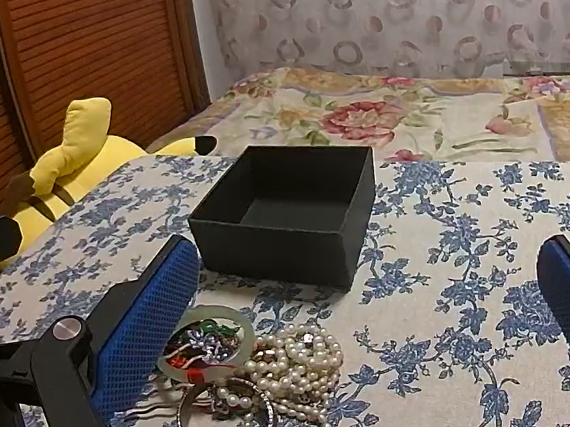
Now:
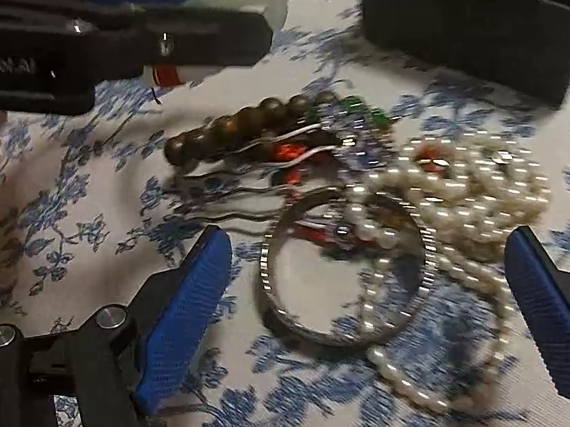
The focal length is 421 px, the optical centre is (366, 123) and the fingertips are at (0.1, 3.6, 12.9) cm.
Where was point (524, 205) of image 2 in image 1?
[325, 366]
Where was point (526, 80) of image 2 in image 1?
[321, 279]
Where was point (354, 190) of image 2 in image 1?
[218, 380]
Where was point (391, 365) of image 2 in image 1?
out of view
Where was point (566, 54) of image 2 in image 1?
[342, 258]
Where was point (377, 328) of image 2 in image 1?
out of view
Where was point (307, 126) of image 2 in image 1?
[183, 346]
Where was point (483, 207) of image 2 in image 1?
[298, 373]
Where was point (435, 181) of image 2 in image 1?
[265, 365]
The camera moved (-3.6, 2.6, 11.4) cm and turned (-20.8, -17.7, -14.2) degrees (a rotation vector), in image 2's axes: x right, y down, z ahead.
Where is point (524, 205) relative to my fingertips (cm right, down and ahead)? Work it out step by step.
In image 1: (325, 366)
Lens distortion: too large to triangulate
Depth by eye ≈ 15.3 cm
Right of the camera ≈ 6.1 cm
Down from the camera ≈ 3.2 cm
Offset = (right, down, depth) - fingertips = (6.1, 3.2, 15.3) - (0.1, 3.6, 12.9) = (6.0, -0.4, 2.4) cm
Between the fingers? no
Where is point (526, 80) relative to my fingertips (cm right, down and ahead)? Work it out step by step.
In image 1: (321, 279)
Lens distortion: too large to triangulate
Depth by eye ≈ 20.9 cm
Right of the camera ≈ 8.3 cm
Down from the camera ≈ -2.3 cm
Offset = (right, down, depth) - fingertips = (8.3, -2.3, 20.9) - (0.1, 3.6, 12.9) = (8.2, -5.9, 8.0) cm
Between the fingers? no
